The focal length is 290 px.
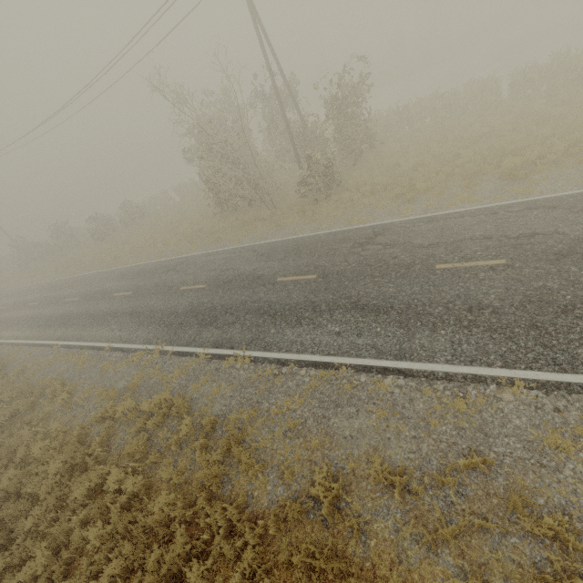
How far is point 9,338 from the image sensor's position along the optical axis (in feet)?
62.6

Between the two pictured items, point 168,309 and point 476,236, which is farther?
point 168,309

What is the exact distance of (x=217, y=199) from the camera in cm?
1950

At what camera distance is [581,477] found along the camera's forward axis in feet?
15.0

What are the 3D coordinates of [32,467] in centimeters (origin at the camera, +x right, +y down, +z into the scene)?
(-808, 550, 909)

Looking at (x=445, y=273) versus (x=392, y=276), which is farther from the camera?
(x=392, y=276)

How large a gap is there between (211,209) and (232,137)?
7328 mm

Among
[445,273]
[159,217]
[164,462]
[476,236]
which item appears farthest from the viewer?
[159,217]

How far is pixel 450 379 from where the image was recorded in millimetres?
6461

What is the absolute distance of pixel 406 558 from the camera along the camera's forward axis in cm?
466

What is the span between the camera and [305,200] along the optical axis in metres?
18.4

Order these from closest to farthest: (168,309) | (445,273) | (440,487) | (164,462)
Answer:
1. (440,487)
2. (164,462)
3. (445,273)
4. (168,309)

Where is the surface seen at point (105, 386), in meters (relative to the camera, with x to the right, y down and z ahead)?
(-7.19, 3.67, 11.25)

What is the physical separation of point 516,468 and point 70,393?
570 inches

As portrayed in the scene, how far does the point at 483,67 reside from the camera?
2964cm

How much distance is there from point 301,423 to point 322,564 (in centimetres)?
271

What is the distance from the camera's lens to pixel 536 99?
54.6ft

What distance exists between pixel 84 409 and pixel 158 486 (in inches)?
213

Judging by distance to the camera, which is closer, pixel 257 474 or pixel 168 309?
pixel 257 474

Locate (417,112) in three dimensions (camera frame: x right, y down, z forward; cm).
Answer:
(931, -1320, 2150)

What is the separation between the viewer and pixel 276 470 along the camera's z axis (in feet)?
21.1
